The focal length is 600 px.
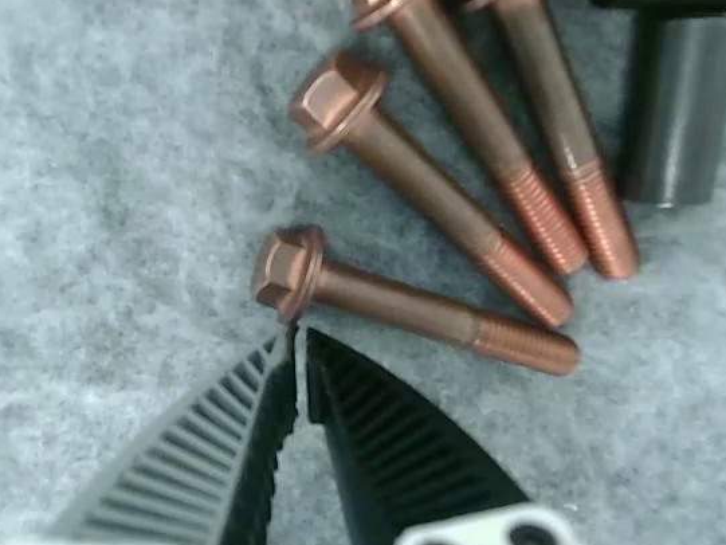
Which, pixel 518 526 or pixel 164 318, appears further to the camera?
pixel 164 318

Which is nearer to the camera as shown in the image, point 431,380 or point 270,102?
point 270,102

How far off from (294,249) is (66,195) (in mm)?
45

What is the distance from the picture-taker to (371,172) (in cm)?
12.1

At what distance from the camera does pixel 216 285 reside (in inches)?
4.90

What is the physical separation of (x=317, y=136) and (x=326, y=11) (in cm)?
2.4

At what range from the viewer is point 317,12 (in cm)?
11.1

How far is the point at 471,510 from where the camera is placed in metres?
0.08

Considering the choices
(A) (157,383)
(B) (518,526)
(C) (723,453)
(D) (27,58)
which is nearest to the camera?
(B) (518,526)

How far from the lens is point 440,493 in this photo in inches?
3.34

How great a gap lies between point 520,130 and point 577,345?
5.2 centimetres

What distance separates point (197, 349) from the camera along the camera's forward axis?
0.421 feet

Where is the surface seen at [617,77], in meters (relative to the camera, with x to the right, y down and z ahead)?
(0.051, -0.039, 0.122)

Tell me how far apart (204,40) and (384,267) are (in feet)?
0.18

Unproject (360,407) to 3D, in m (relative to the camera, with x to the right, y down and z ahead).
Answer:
(0.000, 0.023, 0.104)

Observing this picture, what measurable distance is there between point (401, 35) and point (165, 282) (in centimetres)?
6.6

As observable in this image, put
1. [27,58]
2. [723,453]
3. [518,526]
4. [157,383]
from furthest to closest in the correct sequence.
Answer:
[723,453]
[157,383]
[27,58]
[518,526]

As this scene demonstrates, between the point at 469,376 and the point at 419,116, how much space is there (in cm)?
5.9

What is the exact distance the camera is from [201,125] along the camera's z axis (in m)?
0.12

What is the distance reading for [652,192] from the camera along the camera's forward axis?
0.12m

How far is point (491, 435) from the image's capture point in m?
0.14

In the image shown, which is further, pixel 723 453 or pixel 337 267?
pixel 723 453

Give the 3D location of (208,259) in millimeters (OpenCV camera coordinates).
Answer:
(-31, -3, 123)
